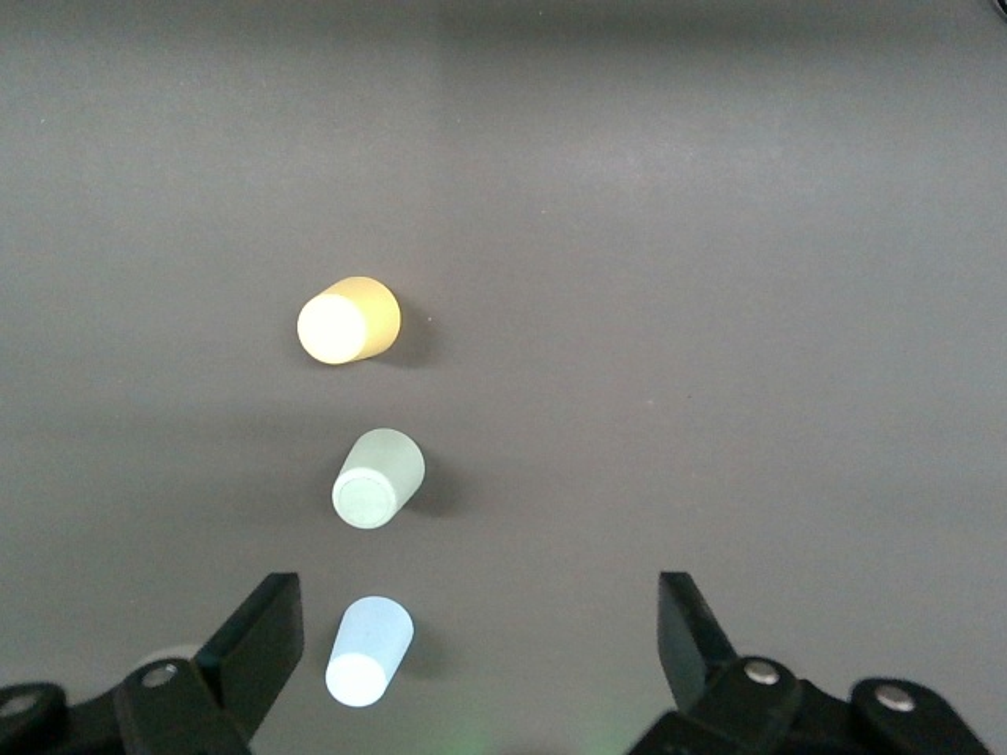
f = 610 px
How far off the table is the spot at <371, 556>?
0.0 cm
